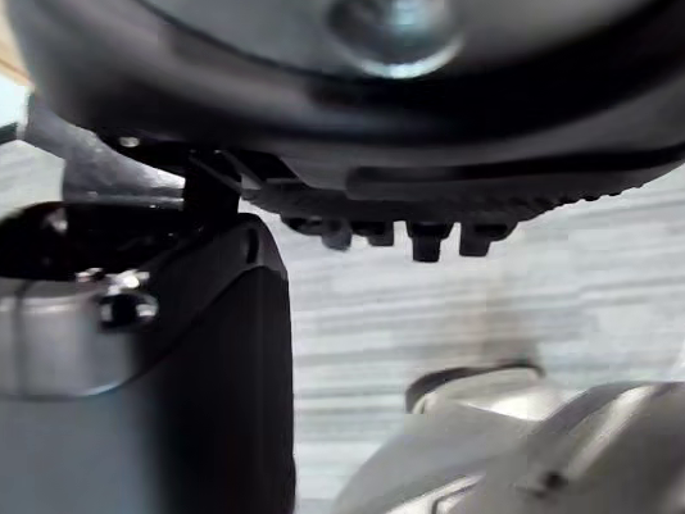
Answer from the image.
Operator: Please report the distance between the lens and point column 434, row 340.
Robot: It's 66.9 centimeters away.
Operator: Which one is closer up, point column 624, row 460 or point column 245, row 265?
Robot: Point column 245, row 265 is nearer the lens.
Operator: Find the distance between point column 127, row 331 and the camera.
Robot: The depth is 4.6 centimeters.
